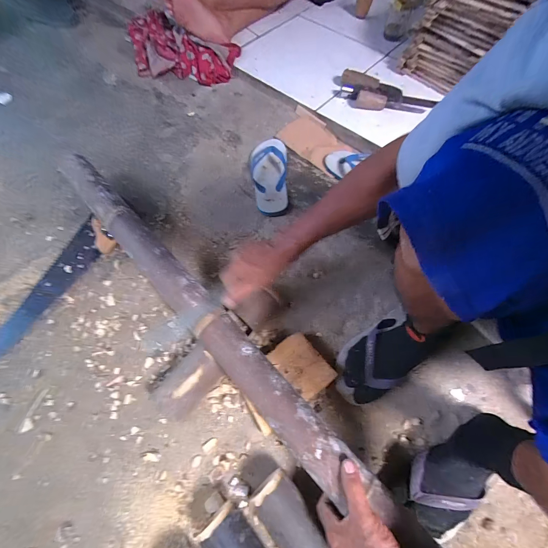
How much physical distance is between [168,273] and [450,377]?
0.596 metres

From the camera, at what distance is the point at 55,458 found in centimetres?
50.2

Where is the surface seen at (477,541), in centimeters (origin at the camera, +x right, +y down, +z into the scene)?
(32.7, 43.0, 45.1)

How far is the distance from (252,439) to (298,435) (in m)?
0.132

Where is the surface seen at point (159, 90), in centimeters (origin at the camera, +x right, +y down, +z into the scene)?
(-37.2, -59.7, 91.1)

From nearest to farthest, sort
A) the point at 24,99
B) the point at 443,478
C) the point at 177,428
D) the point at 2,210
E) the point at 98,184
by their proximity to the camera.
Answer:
the point at 443,478, the point at 177,428, the point at 98,184, the point at 2,210, the point at 24,99

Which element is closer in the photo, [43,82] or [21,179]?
[21,179]

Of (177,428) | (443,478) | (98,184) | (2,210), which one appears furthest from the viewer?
(2,210)

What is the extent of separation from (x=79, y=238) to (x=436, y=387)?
86.6cm

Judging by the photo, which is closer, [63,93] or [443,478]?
[443,478]

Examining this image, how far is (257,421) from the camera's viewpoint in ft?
1.686

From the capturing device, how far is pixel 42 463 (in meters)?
0.498

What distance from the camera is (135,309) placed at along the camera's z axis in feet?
2.062

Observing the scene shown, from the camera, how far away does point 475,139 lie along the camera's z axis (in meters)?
0.185

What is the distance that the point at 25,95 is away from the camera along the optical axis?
903 millimetres

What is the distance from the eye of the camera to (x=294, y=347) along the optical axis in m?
0.551

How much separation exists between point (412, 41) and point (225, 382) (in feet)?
3.450

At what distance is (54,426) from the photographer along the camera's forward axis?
0.523m

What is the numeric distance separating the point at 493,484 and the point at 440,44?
1.043 metres

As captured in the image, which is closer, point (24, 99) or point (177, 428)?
point (177, 428)

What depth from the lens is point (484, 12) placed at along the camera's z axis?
682mm

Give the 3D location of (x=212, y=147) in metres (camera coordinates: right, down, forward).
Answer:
(-0.184, -0.375, 0.833)

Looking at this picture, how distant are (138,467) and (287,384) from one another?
309 mm
